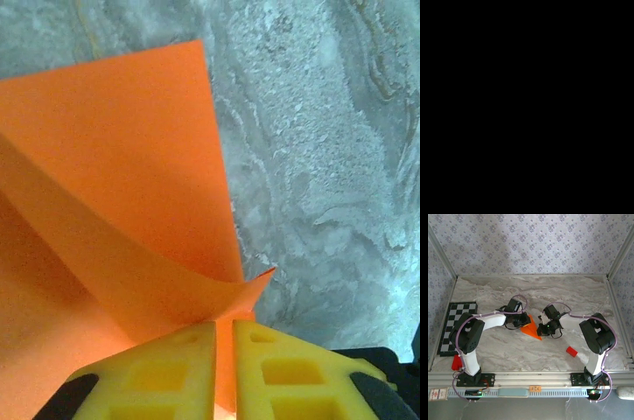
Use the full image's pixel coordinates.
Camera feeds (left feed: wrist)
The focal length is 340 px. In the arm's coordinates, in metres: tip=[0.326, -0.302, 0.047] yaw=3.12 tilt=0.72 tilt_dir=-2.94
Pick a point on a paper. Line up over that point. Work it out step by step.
Paper: at (109, 201)
Spot straight below the gripper: (170, 300)
Offset right in the picture ≈ -0.018 m
Offset up in the picture ≈ 0.037 m
Picture right, in the arm's axes = (cos(yaw), sin(yaw)) = (cos(3.12), sin(3.12)) = (-1.000, 0.022)
Picture up, in the arm's axes = (-sin(yaw), cos(yaw)) = (-0.022, -1.000)
Move = offset right * picture right + offset up * picture up = -0.018 * (-1.000, 0.022) + 0.037 * (-0.022, -1.000) = (0.017, -0.037) m
New position = tip + move = (0.326, -0.302) + (0.017, -0.037) = (0.343, -0.339) m
Length of the move = sqrt(0.017^2 + (-0.037)^2) = 0.041 m
Lined up before the move (within 0.02 m)? 0.041 >= 0.02, so no
